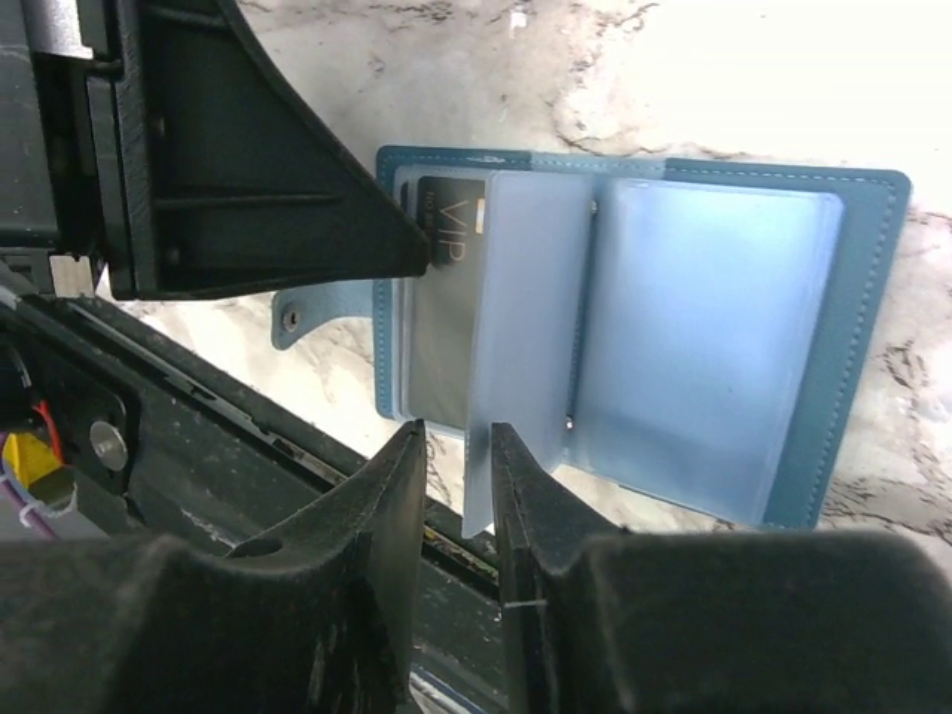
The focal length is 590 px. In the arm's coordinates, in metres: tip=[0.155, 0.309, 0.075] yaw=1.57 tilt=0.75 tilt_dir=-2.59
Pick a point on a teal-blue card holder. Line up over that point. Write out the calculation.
Teal-blue card holder: at (856, 342)
Where the gripper would land: (545, 375)
Gap right in the picture ≈ 0.090 m
Gap up in the picture ≈ 0.022 m
Picture right, in the arm's axes = (cos(yaw), sin(yaw)) = (cos(1.57), sin(1.57)) = (0.001, 1.000)
Picture up, in the arm's axes = (-sin(yaw), cos(yaw)) = (-1.000, 0.001)
Move = gap right × picture right + gap up × picture up = 0.090 × (0.001, 1.000) + 0.022 × (-1.000, 0.001) = (-0.022, 0.090) m
Goal = tip + move = (0.155, 0.309) + (-0.022, 0.090) = (0.133, 0.399) m
Length of the move = √((-0.022)² + 0.090²) = 0.093 m
Lined up already (within 0.02 m)? 0.093 ≥ 0.02, so no
